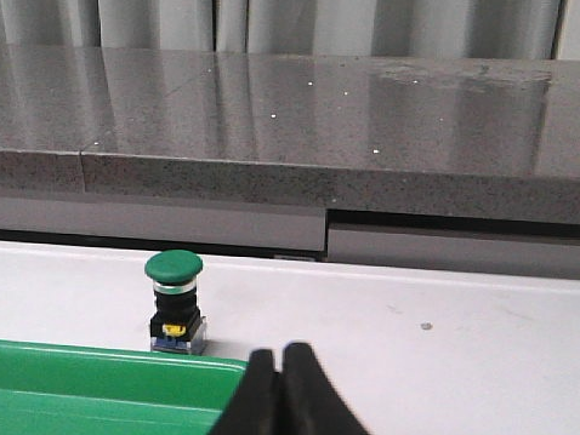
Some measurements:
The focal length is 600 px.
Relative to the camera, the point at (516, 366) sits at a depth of 42 cm.
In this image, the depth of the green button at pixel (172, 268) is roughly 39 cm.
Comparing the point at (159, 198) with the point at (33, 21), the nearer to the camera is the point at (159, 198).
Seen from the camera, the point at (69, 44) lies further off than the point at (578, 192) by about 53 cm.
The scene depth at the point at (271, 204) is 54 cm.
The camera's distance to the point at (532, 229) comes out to 53 cm.
